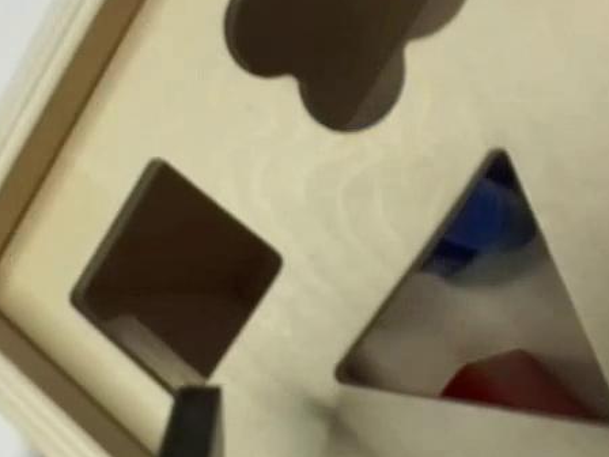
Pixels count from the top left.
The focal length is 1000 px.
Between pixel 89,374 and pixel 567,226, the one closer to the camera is pixel 567,226.
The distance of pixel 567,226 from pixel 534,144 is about 0.014 metres.
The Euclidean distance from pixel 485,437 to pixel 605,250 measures 0.036 metres.
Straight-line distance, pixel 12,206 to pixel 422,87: 0.087 metres.
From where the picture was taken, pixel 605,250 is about 0.158 metres away.
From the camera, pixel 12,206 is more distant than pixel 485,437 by 0.041 metres.
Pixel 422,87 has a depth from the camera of 0.172 metres.
